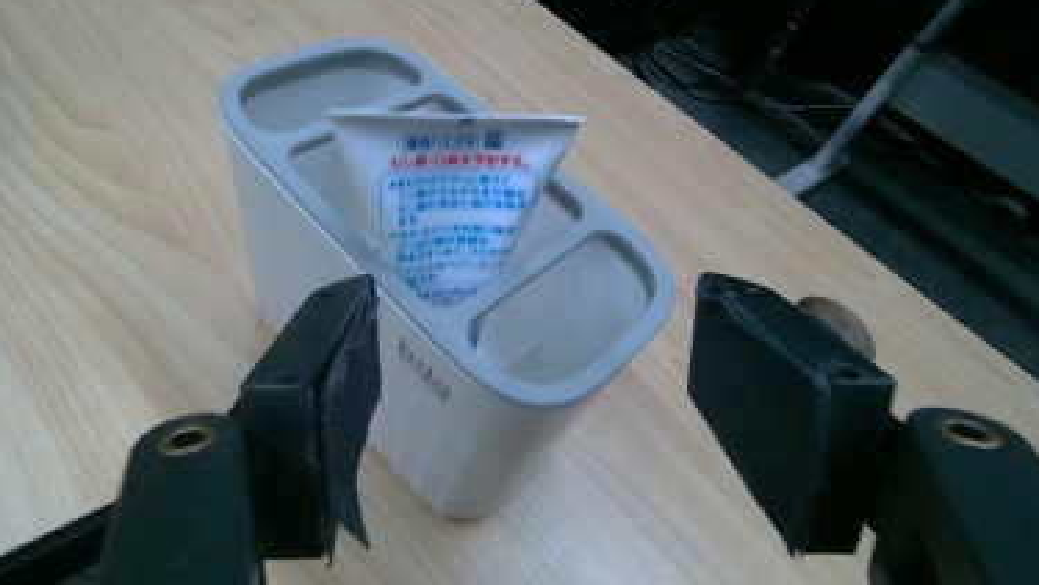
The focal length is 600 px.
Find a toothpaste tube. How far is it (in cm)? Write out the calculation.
Position in the image: (455, 203)
Endpoints: (445, 306), (454, 115)
Size in the image = sqrt((454 - 445)**2 + (306 - 115)**2) = 191 px
Physical size ~ 5.0 cm
Depth = focal length * physical size / size in the image = 600 * 5.0 / 191 = 15.7 cm
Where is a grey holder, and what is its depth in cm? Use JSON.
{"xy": [455, 359], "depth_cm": 15.1}
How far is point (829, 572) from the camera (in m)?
0.255
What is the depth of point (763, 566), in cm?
25.0
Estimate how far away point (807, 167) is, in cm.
167.3
